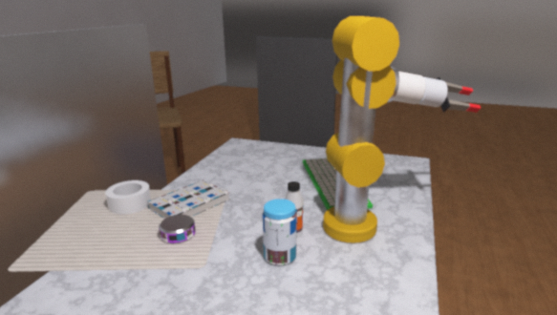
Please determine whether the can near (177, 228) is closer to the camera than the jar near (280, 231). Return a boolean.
false
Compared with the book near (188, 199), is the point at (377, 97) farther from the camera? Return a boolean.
false
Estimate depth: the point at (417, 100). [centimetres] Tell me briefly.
It's roughly 88.1 cm from the lens.
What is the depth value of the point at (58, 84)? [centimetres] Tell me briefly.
About 126.1 cm.
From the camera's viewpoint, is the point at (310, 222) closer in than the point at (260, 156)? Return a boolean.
true
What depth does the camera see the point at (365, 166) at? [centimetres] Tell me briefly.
It's 86.6 cm away.
